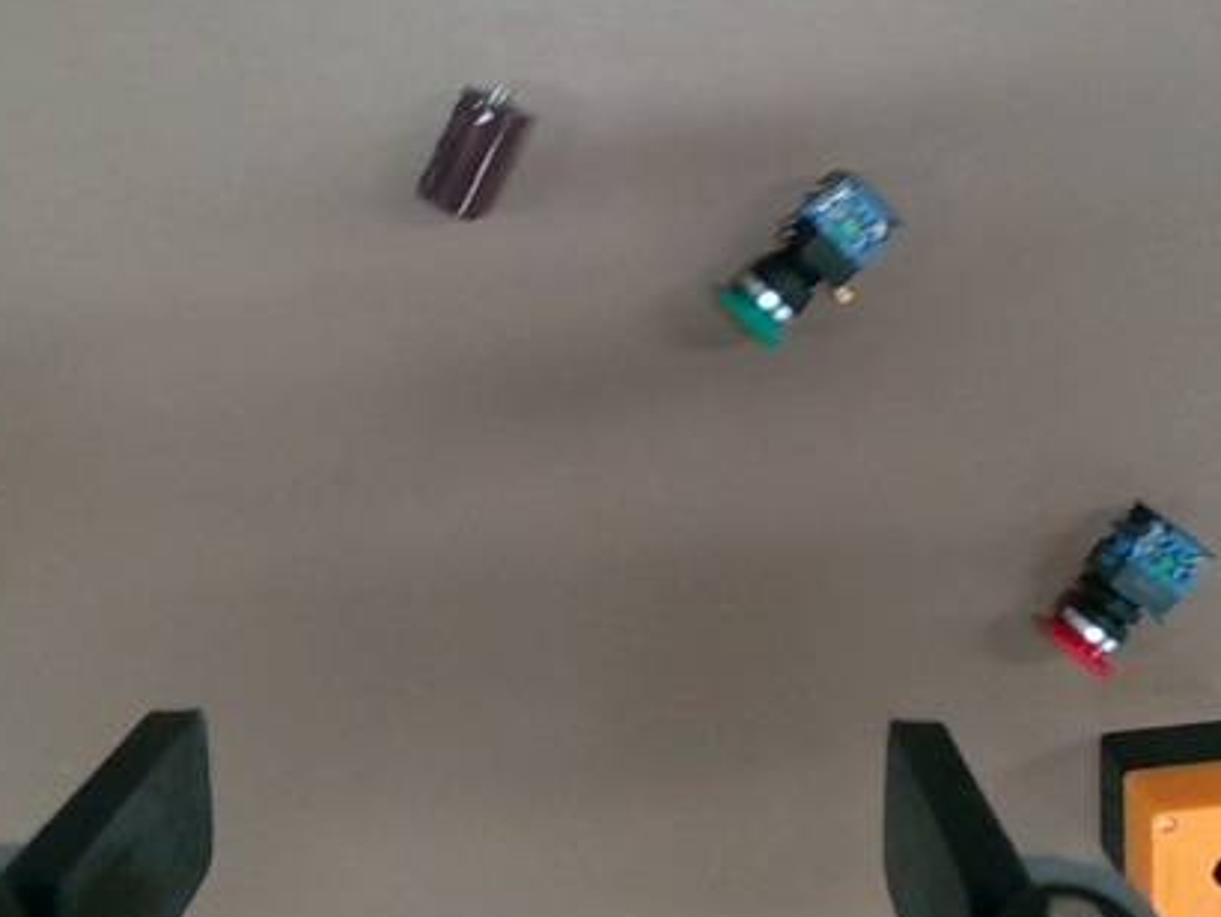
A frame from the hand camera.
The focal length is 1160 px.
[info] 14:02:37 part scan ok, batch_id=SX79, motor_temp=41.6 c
Before I do anything, I need to know how wide the thing at (469, 150) is.
3.3 centimeters
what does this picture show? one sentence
a gripper's two dark fingers over a plain greyish-brown surface with a dark brown cylinder-like part, two push-button switches and part of an orange and black box.
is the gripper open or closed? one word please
open
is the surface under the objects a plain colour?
yes, it's a plain greyish-brown.
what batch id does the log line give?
the batch id is SX79.
